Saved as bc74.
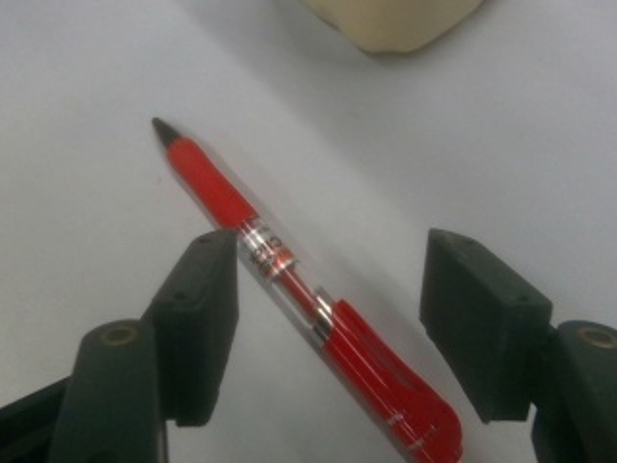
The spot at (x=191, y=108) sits 6 inches from the camera.
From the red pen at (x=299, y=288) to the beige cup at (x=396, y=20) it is 4 inches.
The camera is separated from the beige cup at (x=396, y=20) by 5 inches.
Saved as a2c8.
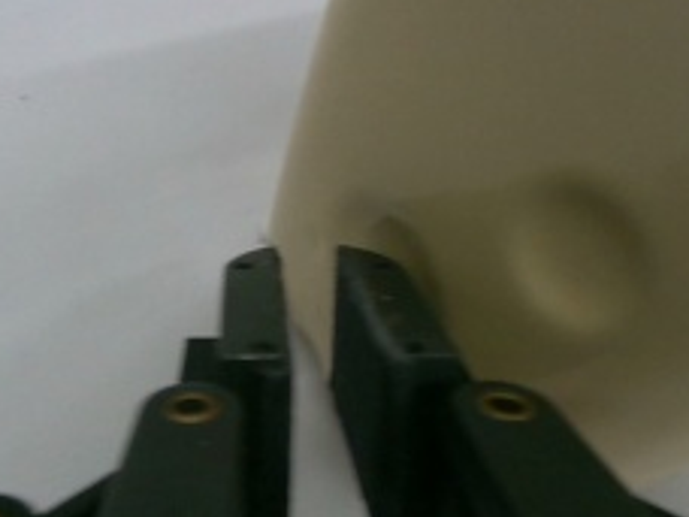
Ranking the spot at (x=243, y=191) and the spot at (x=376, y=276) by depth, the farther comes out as the spot at (x=243, y=191).
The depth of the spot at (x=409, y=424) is 3 inches.
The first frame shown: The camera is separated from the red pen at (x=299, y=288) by 5 inches.
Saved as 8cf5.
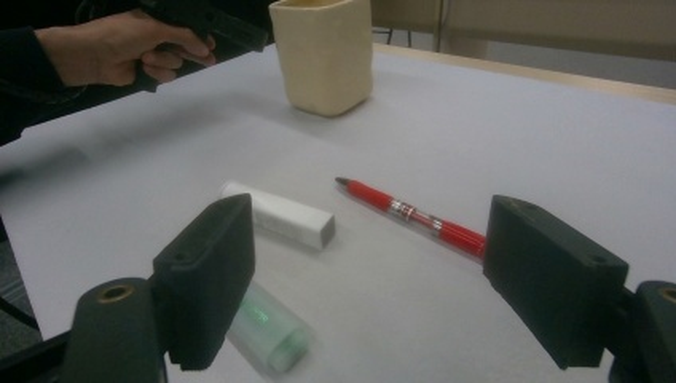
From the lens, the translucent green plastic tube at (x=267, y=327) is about 7 inches away.
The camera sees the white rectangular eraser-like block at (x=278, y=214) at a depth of 9 inches.
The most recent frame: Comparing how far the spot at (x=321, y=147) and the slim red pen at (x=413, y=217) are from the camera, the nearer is the slim red pen at (x=413, y=217).
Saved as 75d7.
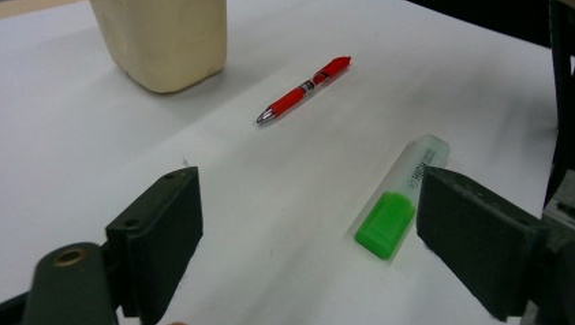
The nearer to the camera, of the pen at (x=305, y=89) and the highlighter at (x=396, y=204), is the highlighter.
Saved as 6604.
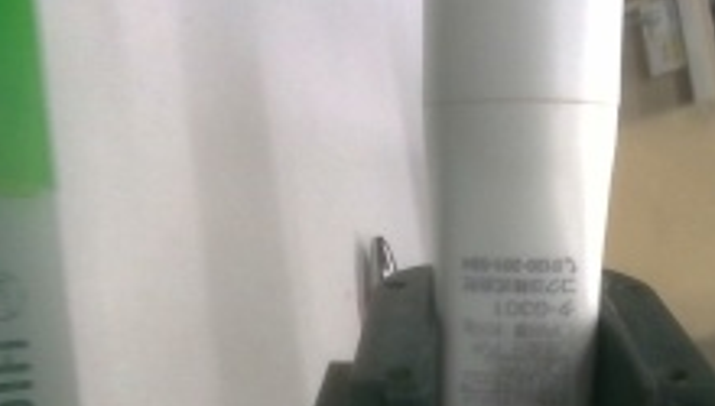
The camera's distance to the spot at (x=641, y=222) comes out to 9 inches.
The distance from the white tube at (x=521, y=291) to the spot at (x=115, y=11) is 4 inches.
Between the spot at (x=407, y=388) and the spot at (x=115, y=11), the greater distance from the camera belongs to the spot at (x=115, y=11).
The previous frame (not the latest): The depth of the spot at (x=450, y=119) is 11 inches.
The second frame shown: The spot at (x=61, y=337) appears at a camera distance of 5 inches.
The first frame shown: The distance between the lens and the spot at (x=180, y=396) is 3 inches.
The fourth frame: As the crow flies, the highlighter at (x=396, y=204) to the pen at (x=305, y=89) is 5 inches.
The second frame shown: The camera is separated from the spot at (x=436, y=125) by 3 inches.
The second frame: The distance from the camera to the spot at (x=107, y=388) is 5 inches.
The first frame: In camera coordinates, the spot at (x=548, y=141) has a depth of 6 inches.
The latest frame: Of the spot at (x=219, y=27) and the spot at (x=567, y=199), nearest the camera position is the spot at (x=567, y=199).
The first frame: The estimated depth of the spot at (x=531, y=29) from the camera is 6 inches.
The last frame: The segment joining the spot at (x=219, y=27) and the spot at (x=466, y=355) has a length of 5 inches.
